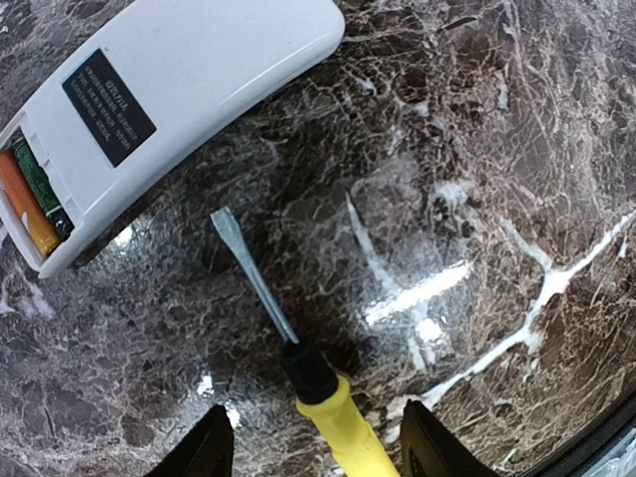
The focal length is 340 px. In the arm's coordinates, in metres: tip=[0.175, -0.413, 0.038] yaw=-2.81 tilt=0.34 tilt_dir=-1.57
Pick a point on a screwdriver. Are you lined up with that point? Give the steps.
Screwdriver: at (343, 432)
Spot straight below the gripper: (314, 406)
Gap right in the picture ≈ 0.010 m
Gap up in the picture ≈ -0.012 m
Picture right, in the arm's axes = (cos(yaw), sin(yaw)) = (cos(-2.81), sin(-2.81)) = (-0.946, -0.326)
Picture up, in the arm's axes = (-sin(yaw), cos(yaw)) = (0.326, -0.946)
Move = gap right · picture right + gap up · picture up = 0.010 · (-0.946, -0.326) + (-0.012) · (0.326, -0.946) = (-0.013, 0.008) m
Goal = tip + move = (0.175, -0.413) + (-0.013, 0.008) = (0.162, -0.405) m
Length of the move = √((-0.013)² + 0.008²) = 0.015 m
Lined up (within 0.02 m)? 0.015 < 0.02, so yes
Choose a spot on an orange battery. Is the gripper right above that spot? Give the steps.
Orange battery: at (25, 204)
Spot straight below the gripper: (314, 406)
Gap right in the picture ≈ -0.097 m
Gap up in the picture ≈ 0.069 m
Picture right, in the arm's axes = (cos(yaw), sin(yaw)) = (cos(-2.81), sin(-2.81)) = (-0.946, -0.326)
Picture up, in the arm's axes = (-sin(yaw), cos(yaw)) = (0.326, -0.946)
Move = gap right · picture right + gap up · picture up = -0.097 · (-0.946, -0.326) + 0.069 · (0.326, -0.946) = (0.114, -0.034) m
Goal = tip + move = (0.175, -0.413) + (0.114, -0.034) = (0.289, -0.447) m
Length of the move = √(0.114² + (-0.034)²) = 0.119 m
Lined up (within 0.02 m)? 0.119 ≥ 0.02, so no
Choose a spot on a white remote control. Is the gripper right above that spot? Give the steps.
White remote control: at (190, 89)
Spot straight below the gripper: (314, 406)
Gap right in the picture ≈ -0.033 m
Gap up in the picture ≈ 0.097 m
Picture right, in the arm's axes = (cos(yaw), sin(yaw)) = (cos(-2.81), sin(-2.81)) = (-0.946, -0.326)
Picture up, in the arm's axes = (-sin(yaw), cos(yaw)) = (0.326, -0.946)
Move = gap right · picture right + gap up · picture up = -0.033 · (-0.946, -0.326) + 0.097 · (0.326, -0.946) = (0.063, -0.081) m
Goal = tip + move = (0.175, -0.413) + (0.063, -0.081) = (0.238, -0.494) m
Length of the move = √(0.063² + (-0.081)²) = 0.103 m
Lined up (within 0.02 m)? 0.103 ≥ 0.02, so no
